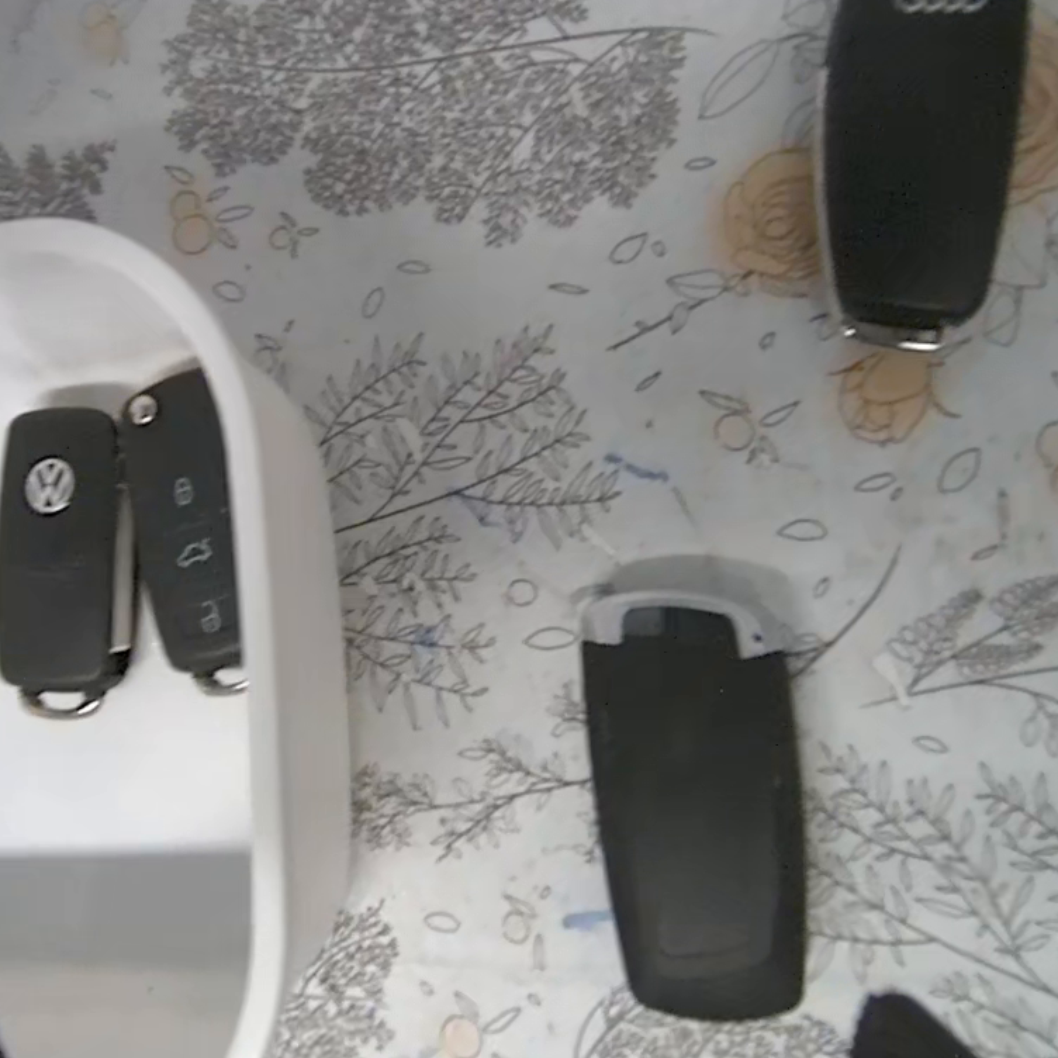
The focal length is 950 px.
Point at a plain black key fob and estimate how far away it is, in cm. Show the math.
Location: (691, 788)
Edges: (595, 825), (803, 804)
Size in pixels = √((803 − 595)² + (825 − 804)²) = 209 px
True size ≈ 3.9 cm
Distance = focal length × true size / size in pixels = 950 × 3.9 / 209 = 17.7 cm
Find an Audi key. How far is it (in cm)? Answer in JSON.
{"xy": [919, 144], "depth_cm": 17.6}
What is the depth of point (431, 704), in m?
0.214
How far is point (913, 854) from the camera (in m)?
0.184
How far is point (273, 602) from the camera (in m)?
0.158
